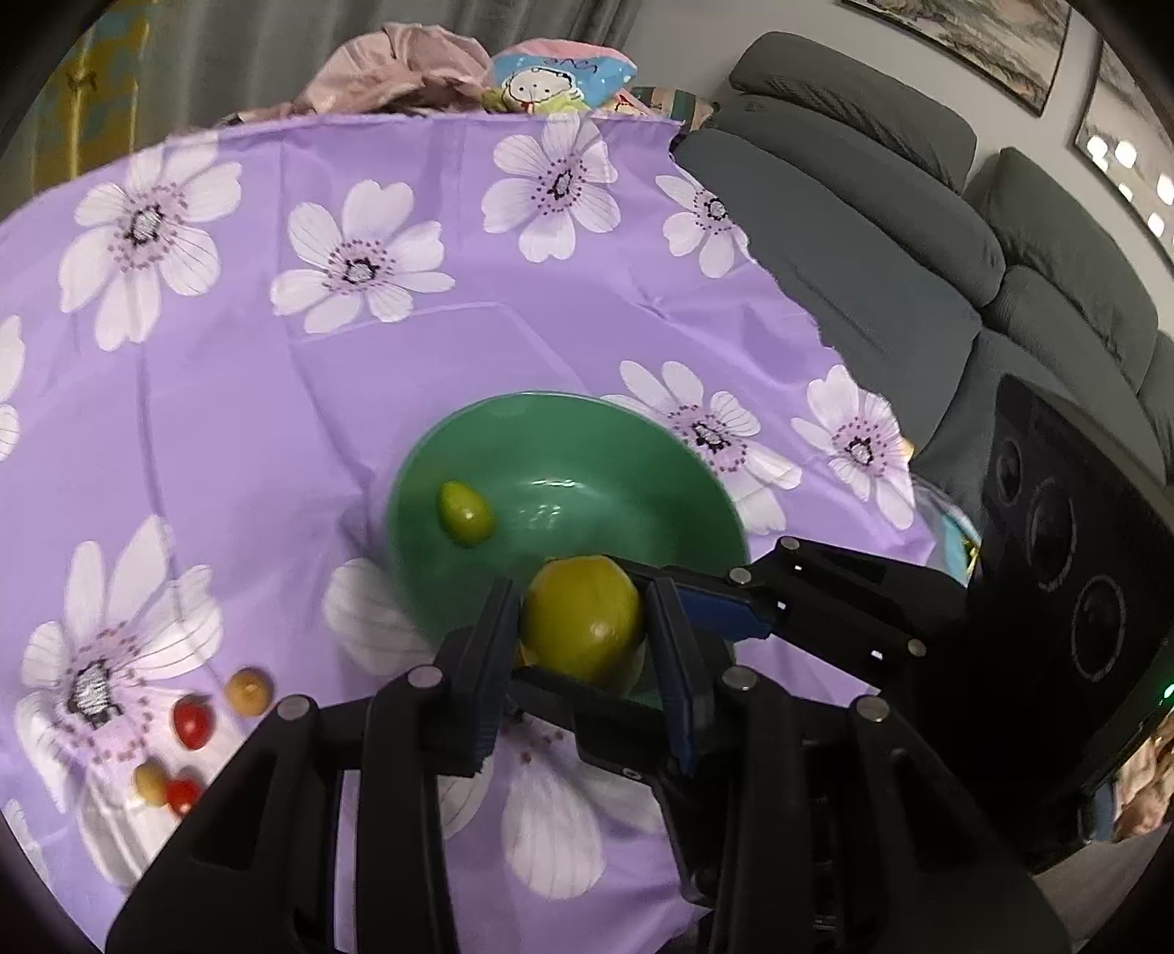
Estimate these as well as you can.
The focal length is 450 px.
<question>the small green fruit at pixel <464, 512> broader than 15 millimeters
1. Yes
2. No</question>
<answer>1</answer>
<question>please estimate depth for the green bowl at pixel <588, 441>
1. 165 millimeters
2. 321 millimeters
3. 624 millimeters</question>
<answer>2</answer>
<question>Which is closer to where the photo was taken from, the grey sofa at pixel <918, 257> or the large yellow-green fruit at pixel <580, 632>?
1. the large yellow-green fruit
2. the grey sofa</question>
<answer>1</answer>
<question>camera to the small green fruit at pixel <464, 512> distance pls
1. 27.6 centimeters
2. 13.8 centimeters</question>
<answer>1</answer>
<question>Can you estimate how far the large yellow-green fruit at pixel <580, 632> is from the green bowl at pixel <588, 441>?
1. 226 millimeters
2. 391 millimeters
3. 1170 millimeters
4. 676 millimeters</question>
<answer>1</answer>
